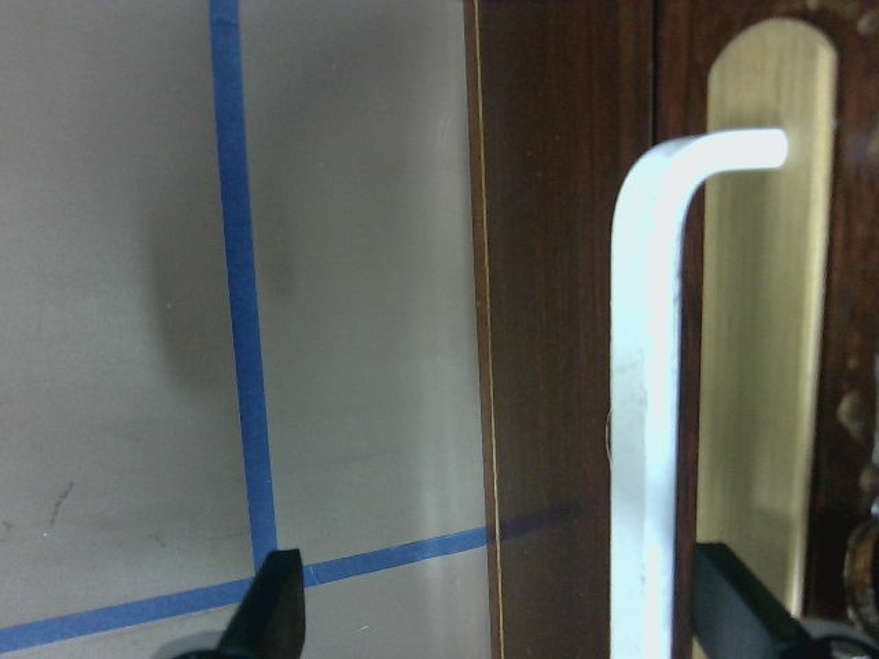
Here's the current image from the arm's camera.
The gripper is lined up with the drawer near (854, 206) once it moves 6.3 centimetres to the right and 8.5 centimetres up.
